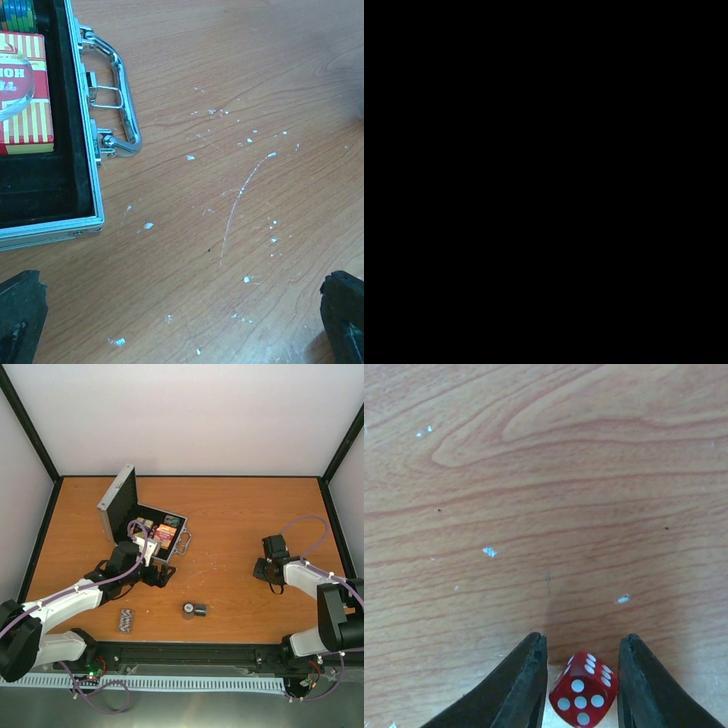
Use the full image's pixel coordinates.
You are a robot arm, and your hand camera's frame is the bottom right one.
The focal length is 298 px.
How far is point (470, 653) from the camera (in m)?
0.102
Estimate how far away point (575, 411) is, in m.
0.095
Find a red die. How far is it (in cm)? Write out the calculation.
Pixel: (583, 692)
Edge pixels: (560, 677), (610, 707)
Size in the image = sqrt((610 - 560)**2 + (707 - 677)**2) = 58 px
True size ~ 1.6 cm
Distance = focal length * true size / size in the image = 298 * 1.6 / 58 = 8.2 cm
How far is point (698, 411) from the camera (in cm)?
9.1
